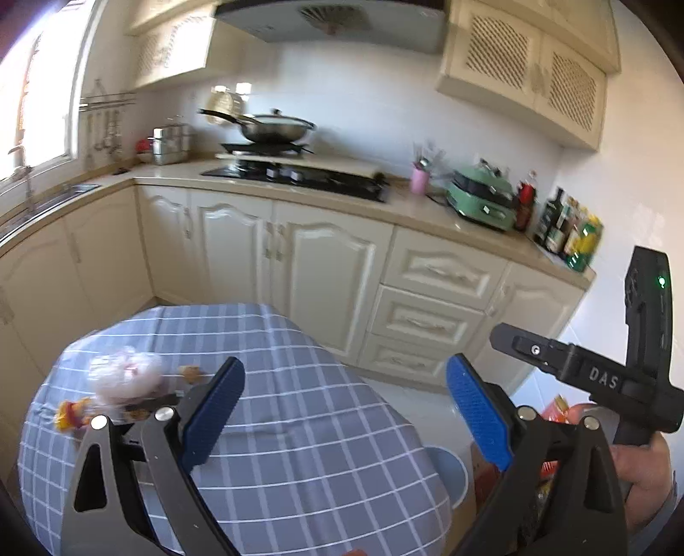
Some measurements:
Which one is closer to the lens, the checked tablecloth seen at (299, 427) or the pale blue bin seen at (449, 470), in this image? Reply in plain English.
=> Of the checked tablecloth seen at (299, 427) and the pale blue bin seen at (449, 470), the lower depth value goes to the checked tablecloth.
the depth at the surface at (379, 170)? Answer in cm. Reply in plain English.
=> The distance from the camera to the surface at (379, 170) is 101.7 cm.
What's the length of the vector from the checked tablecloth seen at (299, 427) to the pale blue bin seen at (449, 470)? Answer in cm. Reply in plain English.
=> The checked tablecloth seen at (299, 427) and the pale blue bin seen at (449, 470) are 71.2 cm apart.
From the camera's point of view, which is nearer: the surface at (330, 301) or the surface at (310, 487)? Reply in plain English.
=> Between the surface at (330, 301) and the surface at (310, 487), the one closer to the camera is the surface at (310, 487).
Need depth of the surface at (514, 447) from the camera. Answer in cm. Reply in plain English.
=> In this image, the depth of the surface at (514, 447) is roughly 5.7 cm.
